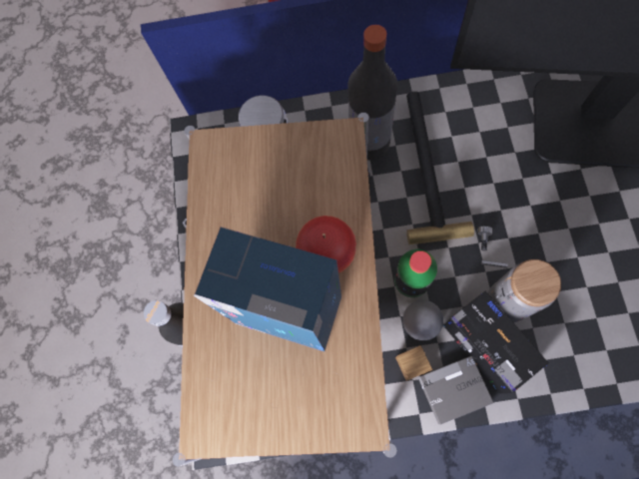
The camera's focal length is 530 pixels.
Question: Let me check the distance from the bottle seen at (415, 272) to the cube seen at (413, 363). Reply in plain English.
Answer: Straight line: 14.6 cm.

Question: Estimate the camera's range to the box seen at (455, 390). Reply in plain English.
Answer: Its depth is about 81.9 cm.

Question: Quick one: depth of the bottle seen at (415, 272)? Reply in plain English.
Answer: It's about 79.3 cm away.

Question: What's the camera's distance to point (298, 246)? Reply in plain English.
Answer: It's about 55.1 cm away.

Question: Relative to the camera, is point (189, 448) nearer than point (446, 218)? Write 1 for yes and 0 for no.
Answer: 1

Question: Distance of point (437, 414) from camera < 40 cm? Write 1 for yes and 0 for no.
Answer: 0

Question: Could you estimate how far the cube seen at (413, 363) is from the camera? Reply in plain English.
Answer: 82.2 cm from the camera.

Question: Could you tell me how far apart the box seen at (455, 390) and point (431, 310) really are? Reply in plain English.
Answer: It comes to 12.8 cm.

